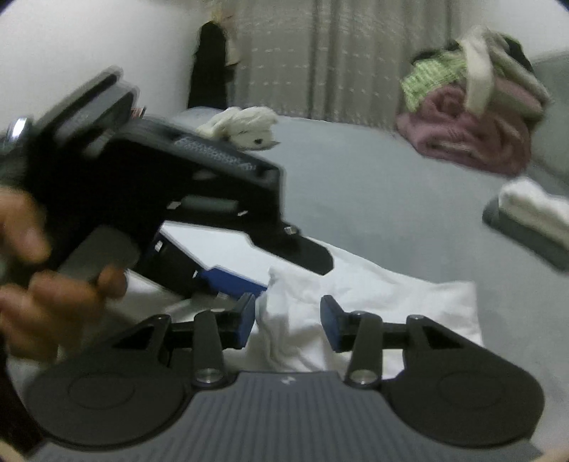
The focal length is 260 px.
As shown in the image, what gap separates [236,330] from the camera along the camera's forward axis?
8.8 cm

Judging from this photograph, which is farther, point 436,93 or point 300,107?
point 300,107

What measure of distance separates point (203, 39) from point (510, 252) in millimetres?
2659

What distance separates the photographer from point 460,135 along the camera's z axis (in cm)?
75.7

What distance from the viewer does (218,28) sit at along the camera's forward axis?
1.857m

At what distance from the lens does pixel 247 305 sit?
0.359ft

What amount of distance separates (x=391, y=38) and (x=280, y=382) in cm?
254.6

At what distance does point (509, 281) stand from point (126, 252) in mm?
362

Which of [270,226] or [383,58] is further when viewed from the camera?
[383,58]

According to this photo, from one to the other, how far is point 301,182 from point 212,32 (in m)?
2.370

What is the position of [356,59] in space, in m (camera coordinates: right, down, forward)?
(0.600, -1.521, 1.891)

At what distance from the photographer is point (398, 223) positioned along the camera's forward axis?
34.2cm

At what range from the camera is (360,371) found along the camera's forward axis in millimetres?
58

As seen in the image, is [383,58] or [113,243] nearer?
[113,243]

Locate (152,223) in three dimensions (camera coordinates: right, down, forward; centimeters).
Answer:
(-5.6, -0.5, 10.0)

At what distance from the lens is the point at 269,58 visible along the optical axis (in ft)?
6.693

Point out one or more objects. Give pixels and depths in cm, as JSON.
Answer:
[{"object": "white plush toy", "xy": [245, 126], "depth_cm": 63.9}]

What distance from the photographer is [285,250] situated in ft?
0.398
